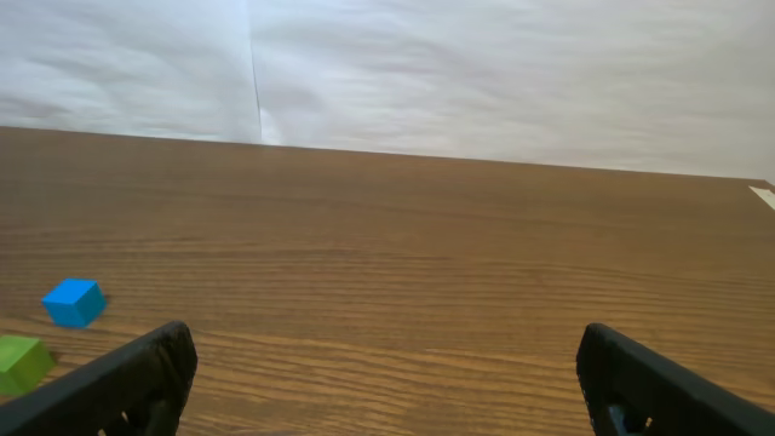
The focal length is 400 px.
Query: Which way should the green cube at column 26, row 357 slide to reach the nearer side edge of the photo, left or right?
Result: left
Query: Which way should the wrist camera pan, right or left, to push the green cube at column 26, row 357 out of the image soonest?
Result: right
